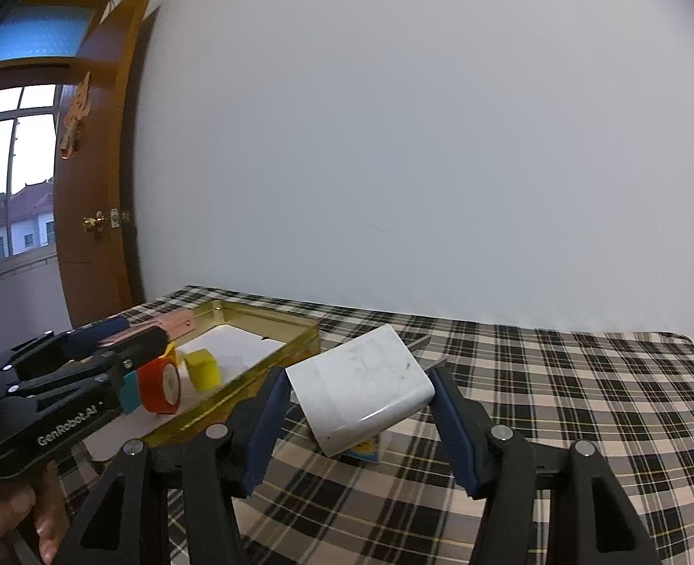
The actual distance between the spot at pixel (508, 496) and the spot at pixel (289, 425) is close to 0.222m.
The distance of the spot at pixel (585, 463) from the spot at pixel (284, 297) is about 0.571m.
The estimated distance from the spot at pixel (158, 331) to the spot at pixel (514, 125) is 0.483m.
The camera sees the spot at pixel (130, 280) at a depth of 0.829m.
